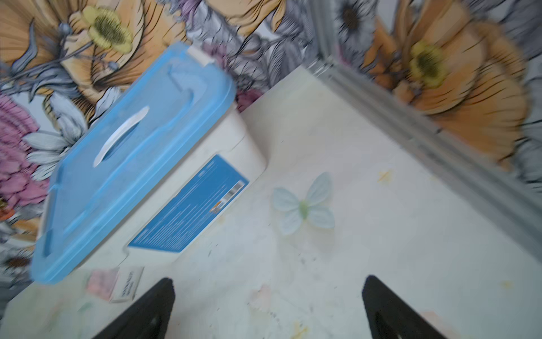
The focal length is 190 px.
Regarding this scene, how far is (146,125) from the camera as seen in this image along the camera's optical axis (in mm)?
242

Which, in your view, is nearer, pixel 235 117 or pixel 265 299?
pixel 235 117

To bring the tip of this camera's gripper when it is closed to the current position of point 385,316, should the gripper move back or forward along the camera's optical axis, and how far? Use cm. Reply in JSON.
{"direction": "back", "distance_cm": 1.9}

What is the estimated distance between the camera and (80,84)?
0.352 m

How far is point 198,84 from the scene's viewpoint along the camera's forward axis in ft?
0.729

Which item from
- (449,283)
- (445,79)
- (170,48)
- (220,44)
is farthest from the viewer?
(220,44)

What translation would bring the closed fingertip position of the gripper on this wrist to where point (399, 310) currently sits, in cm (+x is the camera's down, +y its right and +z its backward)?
(-0.5, 4.9, 2.5)

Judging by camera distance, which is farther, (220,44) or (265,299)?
(220,44)

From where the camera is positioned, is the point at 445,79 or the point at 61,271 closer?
the point at 61,271

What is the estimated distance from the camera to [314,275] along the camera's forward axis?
0.259 meters

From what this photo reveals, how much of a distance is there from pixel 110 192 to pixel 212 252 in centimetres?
18.7

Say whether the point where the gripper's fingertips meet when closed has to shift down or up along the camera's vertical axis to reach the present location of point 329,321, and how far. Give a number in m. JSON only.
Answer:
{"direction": "down", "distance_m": 0.114}

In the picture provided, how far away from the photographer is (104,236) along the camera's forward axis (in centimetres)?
22.7

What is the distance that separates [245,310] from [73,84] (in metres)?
0.477

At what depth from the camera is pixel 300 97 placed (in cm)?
39.9

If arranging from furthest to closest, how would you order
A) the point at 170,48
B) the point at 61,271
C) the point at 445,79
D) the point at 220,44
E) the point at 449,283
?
the point at 220,44
the point at 170,48
the point at 445,79
the point at 61,271
the point at 449,283

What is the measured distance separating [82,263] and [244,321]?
23.0 cm

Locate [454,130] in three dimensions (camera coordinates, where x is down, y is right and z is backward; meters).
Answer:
(-0.065, 0.286, -0.287)

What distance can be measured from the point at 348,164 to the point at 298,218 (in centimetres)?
11.2

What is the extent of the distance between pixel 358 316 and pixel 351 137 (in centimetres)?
23.4

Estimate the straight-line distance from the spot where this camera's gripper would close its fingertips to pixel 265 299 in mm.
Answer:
212

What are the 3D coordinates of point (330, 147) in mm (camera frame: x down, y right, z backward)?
(-47, 111, -323)

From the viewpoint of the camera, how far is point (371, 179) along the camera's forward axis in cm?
27.6

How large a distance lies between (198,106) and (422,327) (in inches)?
9.04

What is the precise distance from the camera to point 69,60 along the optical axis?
0.326 meters

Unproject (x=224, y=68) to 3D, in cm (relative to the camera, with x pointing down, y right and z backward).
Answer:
(-22.7, -9.3, -42.4)

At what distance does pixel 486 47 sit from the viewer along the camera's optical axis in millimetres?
206
